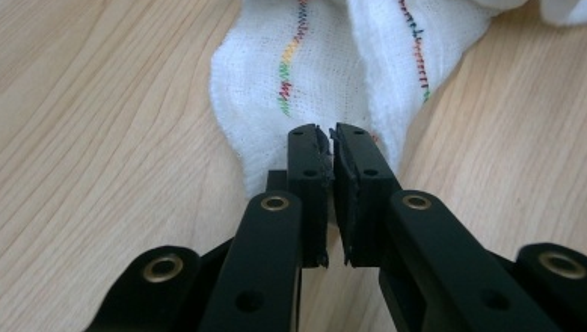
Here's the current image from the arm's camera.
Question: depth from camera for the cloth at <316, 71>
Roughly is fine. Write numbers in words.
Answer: twelve centimetres

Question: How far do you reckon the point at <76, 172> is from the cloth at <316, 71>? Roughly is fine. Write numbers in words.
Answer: ten centimetres

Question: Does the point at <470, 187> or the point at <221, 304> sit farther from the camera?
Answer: the point at <470, 187>

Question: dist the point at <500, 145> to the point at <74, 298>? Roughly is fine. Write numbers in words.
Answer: sixteen centimetres

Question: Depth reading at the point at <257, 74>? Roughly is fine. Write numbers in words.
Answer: twelve centimetres

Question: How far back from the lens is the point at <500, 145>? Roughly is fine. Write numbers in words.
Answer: twelve centimetres

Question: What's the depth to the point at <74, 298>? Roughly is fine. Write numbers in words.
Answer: eleven centimetres

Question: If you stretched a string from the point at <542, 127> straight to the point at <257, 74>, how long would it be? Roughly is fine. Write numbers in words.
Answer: eleven centimetres

